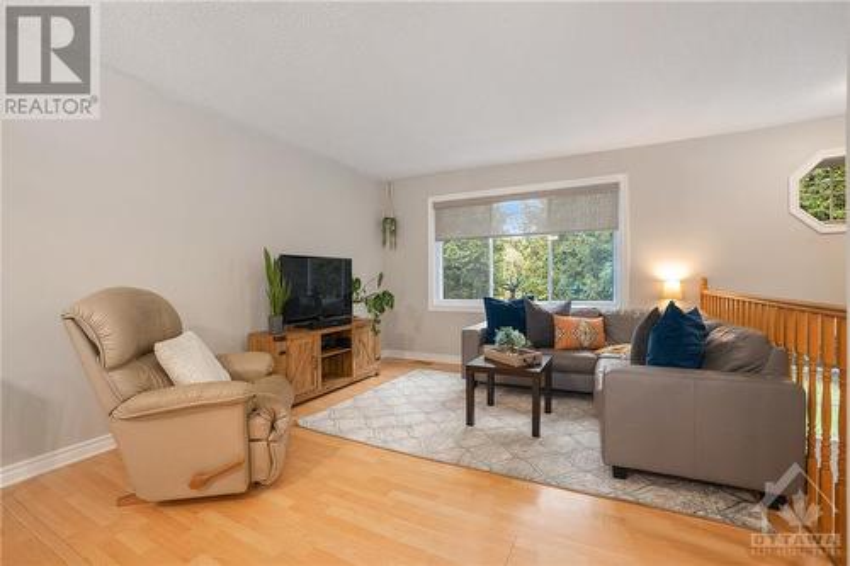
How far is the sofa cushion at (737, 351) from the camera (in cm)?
198.2
